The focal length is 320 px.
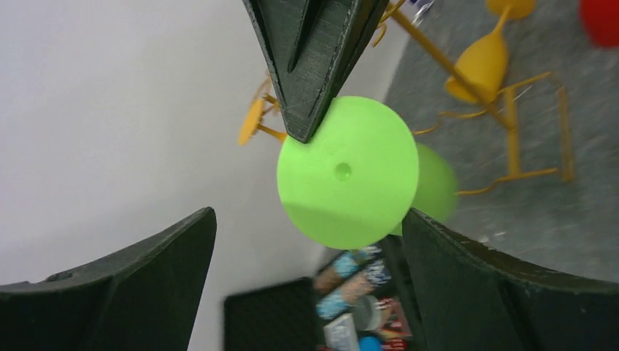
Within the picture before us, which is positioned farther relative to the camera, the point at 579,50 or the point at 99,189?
the point at 99,189

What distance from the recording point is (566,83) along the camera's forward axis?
1.502ft

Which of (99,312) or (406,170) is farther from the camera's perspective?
(406,170)

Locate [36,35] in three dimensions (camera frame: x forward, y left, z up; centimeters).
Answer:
(48.2, 42.8, 21.7)

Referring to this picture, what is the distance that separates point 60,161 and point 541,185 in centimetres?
74.9

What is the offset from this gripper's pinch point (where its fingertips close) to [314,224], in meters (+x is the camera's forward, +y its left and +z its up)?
(0.011, -0.002, -0.005)

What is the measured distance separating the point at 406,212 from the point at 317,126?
2.34 inches

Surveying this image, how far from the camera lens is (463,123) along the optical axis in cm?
57.7

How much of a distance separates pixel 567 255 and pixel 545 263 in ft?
0.087

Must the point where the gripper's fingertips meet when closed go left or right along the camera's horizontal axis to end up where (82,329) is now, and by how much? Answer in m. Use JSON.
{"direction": "left", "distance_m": 0.044}

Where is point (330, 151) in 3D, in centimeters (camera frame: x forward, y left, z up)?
(15.6, -0.8, 1.3)

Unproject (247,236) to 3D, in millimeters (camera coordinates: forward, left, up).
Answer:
(708, 151, -134)

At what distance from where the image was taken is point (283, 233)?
751 mm

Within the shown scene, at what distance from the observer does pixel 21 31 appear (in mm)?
474

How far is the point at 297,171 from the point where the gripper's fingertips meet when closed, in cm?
2.5

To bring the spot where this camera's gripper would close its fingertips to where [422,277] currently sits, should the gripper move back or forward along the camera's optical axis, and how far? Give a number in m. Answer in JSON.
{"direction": "back", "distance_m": 0.028}

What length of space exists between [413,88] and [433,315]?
677 millimetres

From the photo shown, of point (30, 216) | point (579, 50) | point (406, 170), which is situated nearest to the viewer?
point (406, 170)

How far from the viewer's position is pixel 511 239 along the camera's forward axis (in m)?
0.448

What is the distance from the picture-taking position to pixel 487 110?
21.38 inches

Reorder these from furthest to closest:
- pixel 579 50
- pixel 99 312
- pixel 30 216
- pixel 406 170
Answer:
pixel 30 216 → pixel 579 50 → pixel 406 170 → pixel 99 312

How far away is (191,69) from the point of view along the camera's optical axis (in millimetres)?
595

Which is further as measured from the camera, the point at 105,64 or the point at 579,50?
the point at 105,64

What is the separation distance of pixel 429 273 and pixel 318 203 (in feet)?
0.210

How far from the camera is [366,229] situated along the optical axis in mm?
152

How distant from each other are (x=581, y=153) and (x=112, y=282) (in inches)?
20.86

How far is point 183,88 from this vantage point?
0.594m
